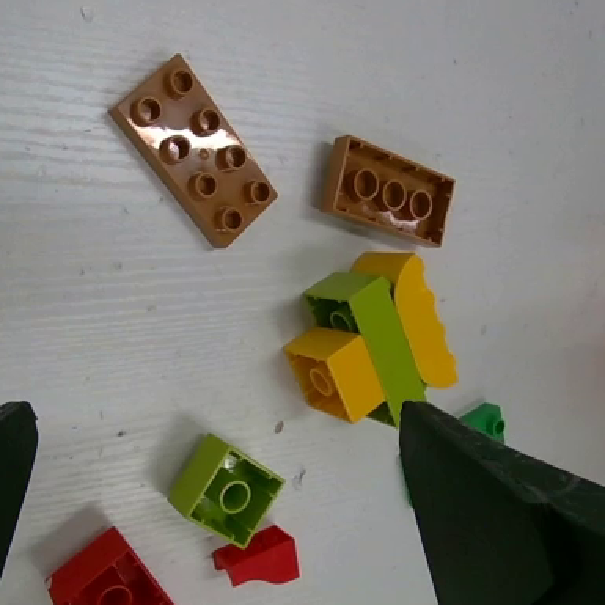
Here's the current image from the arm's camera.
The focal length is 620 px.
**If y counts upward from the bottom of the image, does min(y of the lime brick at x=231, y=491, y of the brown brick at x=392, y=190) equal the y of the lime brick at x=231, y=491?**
yes

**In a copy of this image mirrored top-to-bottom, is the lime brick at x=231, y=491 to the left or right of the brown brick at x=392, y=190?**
left

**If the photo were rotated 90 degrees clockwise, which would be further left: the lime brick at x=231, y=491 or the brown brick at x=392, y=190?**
the lime brick

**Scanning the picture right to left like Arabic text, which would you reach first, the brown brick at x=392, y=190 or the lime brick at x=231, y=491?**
the brown brick

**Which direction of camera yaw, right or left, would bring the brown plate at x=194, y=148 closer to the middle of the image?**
left

